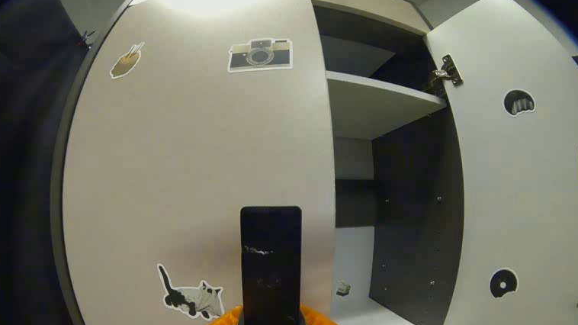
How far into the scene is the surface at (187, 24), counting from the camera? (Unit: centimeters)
20.3 cm
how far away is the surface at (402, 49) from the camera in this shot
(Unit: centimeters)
40.1 cm
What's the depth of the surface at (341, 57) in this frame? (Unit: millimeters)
483 mm
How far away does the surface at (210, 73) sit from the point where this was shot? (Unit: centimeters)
18.4 cm
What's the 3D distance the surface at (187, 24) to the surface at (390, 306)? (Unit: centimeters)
64.5 cm
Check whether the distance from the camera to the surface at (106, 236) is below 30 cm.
yep
